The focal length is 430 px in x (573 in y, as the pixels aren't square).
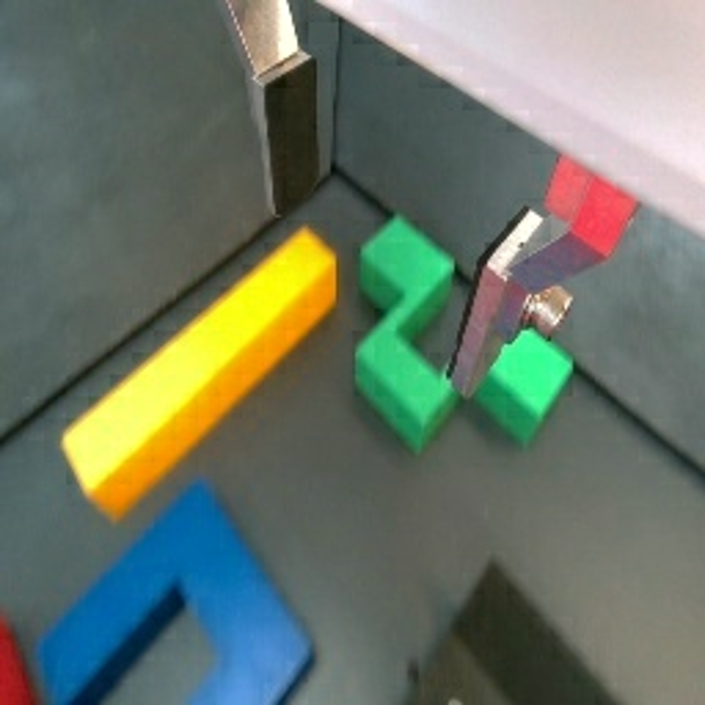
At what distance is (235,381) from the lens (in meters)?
0.302

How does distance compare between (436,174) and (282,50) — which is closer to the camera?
(282,50)

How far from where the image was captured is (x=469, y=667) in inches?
9.04

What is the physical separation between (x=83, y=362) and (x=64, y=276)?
4.8 centimetres

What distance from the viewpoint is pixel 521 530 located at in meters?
0.270

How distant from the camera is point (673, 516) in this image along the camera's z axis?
272 mm

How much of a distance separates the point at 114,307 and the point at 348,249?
0.194 meters

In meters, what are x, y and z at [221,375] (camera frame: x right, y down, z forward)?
(-0.082, 0.010, 0.288)

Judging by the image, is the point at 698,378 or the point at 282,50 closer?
the point at 282,50

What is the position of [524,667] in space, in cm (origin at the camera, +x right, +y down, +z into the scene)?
(9.1, 11.9, 21.6)

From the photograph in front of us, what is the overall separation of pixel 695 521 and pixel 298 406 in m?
0.263

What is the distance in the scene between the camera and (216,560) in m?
0.233

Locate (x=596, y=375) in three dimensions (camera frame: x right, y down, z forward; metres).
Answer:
(0.184, 0.011, 0.313)

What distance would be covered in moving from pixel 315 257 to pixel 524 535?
20.3cm

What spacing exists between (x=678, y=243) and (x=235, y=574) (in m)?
0.322

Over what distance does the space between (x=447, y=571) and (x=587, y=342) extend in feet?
0.549

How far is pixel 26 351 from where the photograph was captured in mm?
300

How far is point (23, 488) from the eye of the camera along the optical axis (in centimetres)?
28.5

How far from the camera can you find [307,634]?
0.800ft

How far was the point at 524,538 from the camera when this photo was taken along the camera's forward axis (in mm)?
267

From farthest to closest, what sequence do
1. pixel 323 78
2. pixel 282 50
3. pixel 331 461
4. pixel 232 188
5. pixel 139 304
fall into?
pixel 323 78
pixel 232 188
pixel 139 304
pixel 331 461
pixel 282 50

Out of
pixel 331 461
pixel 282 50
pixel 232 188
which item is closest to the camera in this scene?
pixel 282 50

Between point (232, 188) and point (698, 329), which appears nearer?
point (698, 329)
